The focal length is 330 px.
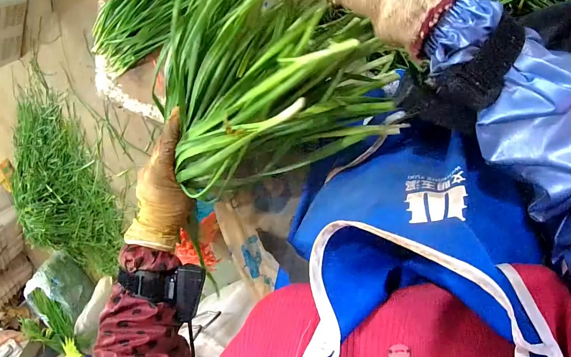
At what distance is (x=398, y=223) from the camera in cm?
24.4

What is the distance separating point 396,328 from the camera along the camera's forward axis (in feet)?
0.545

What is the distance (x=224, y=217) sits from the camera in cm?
40.5

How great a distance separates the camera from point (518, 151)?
16.8 centimetres

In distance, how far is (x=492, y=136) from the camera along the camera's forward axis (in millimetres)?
181

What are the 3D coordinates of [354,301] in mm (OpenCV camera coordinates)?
(35, 64, 160)

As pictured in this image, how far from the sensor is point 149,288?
0.344 metres

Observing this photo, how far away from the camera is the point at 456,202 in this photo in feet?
0.755

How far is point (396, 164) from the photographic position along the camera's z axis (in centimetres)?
29.8

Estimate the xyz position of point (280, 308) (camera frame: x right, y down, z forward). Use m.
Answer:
(-0.004, 0.091, 0.218)

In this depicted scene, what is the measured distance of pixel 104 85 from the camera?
0.698 metres
